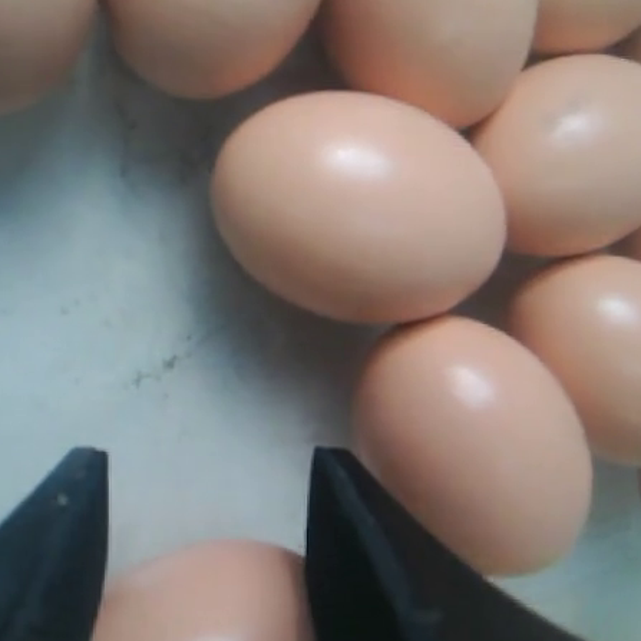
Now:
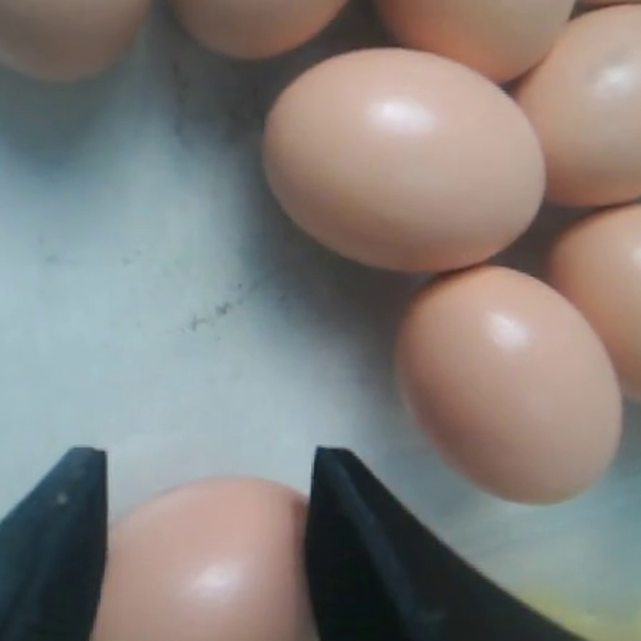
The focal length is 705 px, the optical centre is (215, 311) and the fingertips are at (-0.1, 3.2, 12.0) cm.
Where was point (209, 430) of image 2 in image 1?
[156, 497]
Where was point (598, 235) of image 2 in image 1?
[561, 287]
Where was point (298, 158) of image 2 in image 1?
[250, 202]
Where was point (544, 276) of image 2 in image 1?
[507, 328]
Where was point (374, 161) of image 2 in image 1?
[330, 206]
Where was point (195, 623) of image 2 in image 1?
out of view
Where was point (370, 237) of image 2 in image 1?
[325, 286]
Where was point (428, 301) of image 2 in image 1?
[387, 354]
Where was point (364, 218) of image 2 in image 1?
[319, 266]
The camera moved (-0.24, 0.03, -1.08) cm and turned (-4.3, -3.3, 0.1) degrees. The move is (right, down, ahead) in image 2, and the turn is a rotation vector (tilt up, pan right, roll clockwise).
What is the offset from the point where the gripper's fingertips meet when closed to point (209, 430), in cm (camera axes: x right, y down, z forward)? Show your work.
Same point in image 1: (156, 497)
Lens distortion: small
With the camera's turn undone = (156, 497) rotated by (4.3, 3.3, -0.1) degrees = (198, 441)
Shift in x = 198 − 209 = -11 px
Pixels from centre = 198 − 215 = -17 px
Depth = (focal length × move right − pixels from centre × move ahead) / shift = (705 × (-0.24) − (-17) × (-1.08)) / (-11) = (-169.2 − 18.36) / (-11) = -187.56 / (-11) = 17.1 cm
Right of the camera = (x − centre x) × depth / focal length = (209 − 215) × 17.1 / 705 = -0.1 cm
Down from the camera = (y − centre y) × depth / focal length = (430 − 311) × 17.1 / 705 = 2.9 cm
From the fingertips = (right, down, depth) − fingertips = (-0.1, 2.9, 17.1) − (-0.1, 3.2, 12.0) = (0.0, -0.3, 5.1) cm
Between the fingers? no
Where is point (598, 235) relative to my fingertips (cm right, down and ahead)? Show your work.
Same point in image 1: (561, 287)
Lens distortion: small, but the parallax is too slight for a reliable depth
Depth ≈ 15.2 cm
Right of the camera = (x − centre x) × depth / focal length = (598 − 215) × 15.2 / 705 = 8.3 cm
Down from the camera = (y − centre y) × depth / focal length = (235 − 311) × 15.2 / 705 = -1.6 cm
From the fingertips = (right, down, depth) − fingertips = (8.3, -1.6, 15.2) − (-0.1, 3.2, 12.0) = (8.4, -4.8, 3.2) cm
Between the fingers? no
